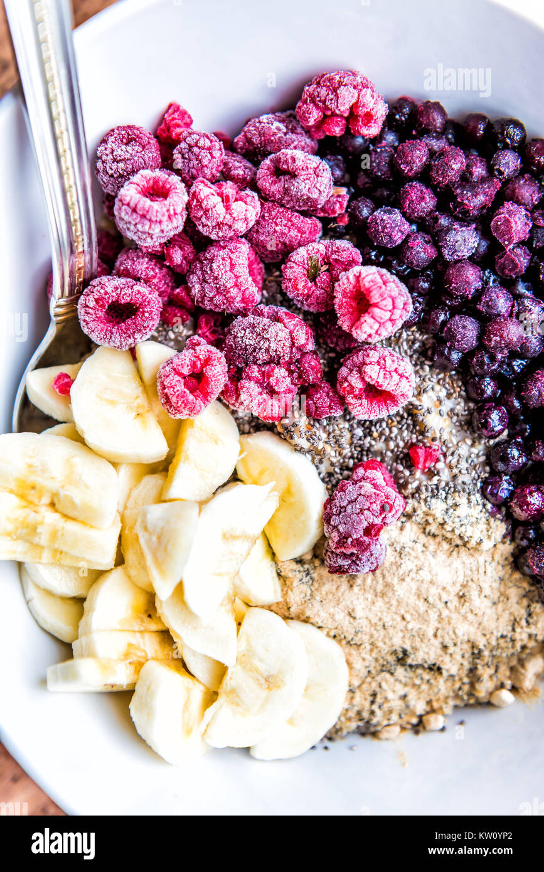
The physical width of the frosted raspberry at (341, 105) comes out to 2 centimetres.
The Euclidean distance from the frosted raspberry at (341, 105) to the banana slice at (258, 682) measures 14 centimetres.
The banana slice at (258, 682) has a depth from the camera of 20 centimetres.
From the viewpoint of this photo, the frosted raspberry at (341, 105) is 20 centimetres away.
